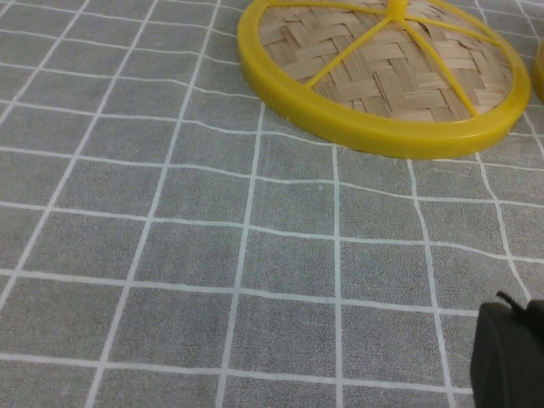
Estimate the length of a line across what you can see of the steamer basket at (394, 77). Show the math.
Actual size ≈ 21.2 cm
Opposite edges: (247, 79), (528, 79)
Size in the image = 528 - 247 = 281 px
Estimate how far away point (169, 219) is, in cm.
26.0
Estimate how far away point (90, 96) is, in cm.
31.6
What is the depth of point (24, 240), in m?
0.238
